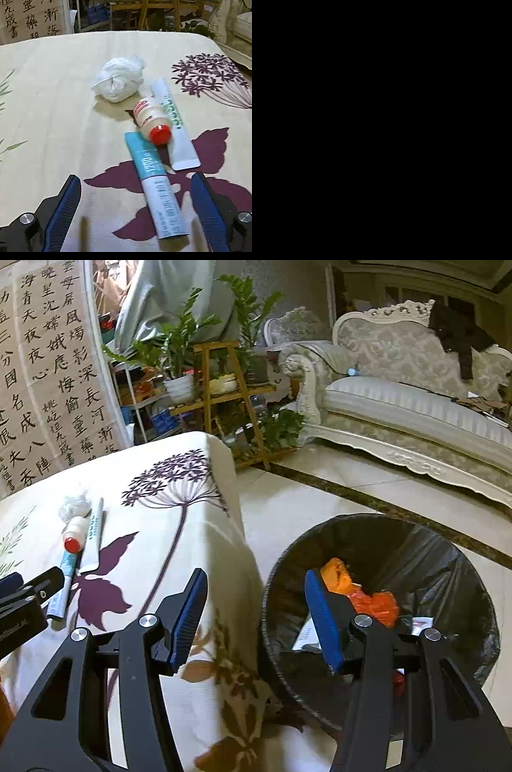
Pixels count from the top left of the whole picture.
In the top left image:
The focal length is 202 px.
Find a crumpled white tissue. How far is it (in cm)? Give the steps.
Position in the image: (120, 78)
Opposite edges: (102, 67), (138, 88)
Size in the image = √((138 − 102)² + (88 − 67)²) = 42 px
Real size ≈ 4.1 cm
Distance from the camera = focal length × real size / size in the image = 202 × 4.1 / 42 = 19.7 cm
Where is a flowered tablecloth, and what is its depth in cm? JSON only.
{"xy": [2, 104], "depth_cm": 20.3}
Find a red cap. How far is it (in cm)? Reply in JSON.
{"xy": [160, 135], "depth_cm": 15.3}
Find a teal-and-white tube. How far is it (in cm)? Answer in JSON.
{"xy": [159, 189], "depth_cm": 13.2}
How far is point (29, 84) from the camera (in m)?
0.23
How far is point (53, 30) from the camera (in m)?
0.87
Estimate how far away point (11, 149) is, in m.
0.16
